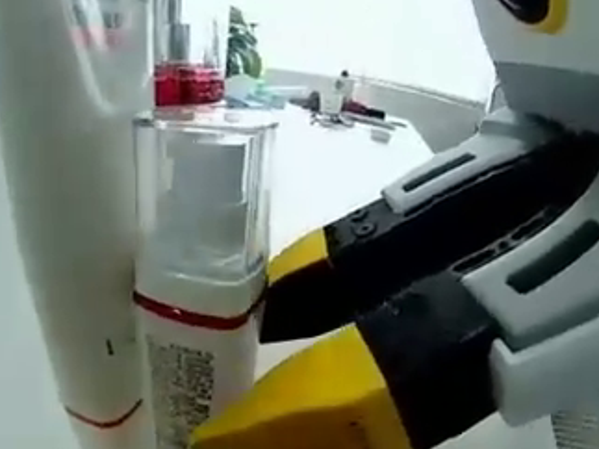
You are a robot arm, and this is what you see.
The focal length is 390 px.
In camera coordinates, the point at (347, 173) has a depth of 551 mm.
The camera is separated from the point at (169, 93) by 110 mm.
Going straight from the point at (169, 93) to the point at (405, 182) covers 77 mm.
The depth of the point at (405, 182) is 123 mm.
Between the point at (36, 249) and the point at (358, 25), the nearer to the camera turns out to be the point at (36, 249).
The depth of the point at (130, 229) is 83 mm.
